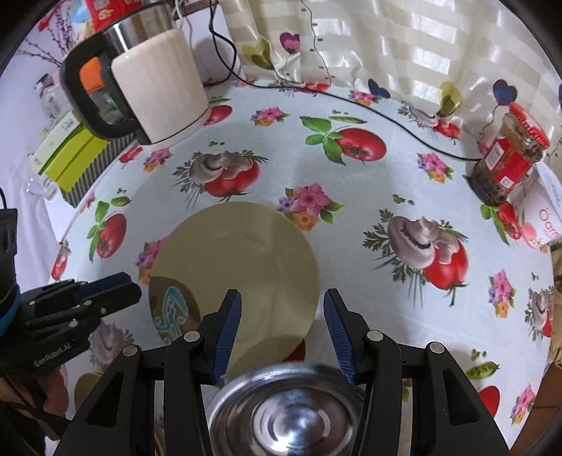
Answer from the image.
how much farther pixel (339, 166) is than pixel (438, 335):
0.09 m
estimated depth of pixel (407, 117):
0.26 m
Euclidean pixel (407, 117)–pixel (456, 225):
0.20 m
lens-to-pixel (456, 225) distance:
0.18 m
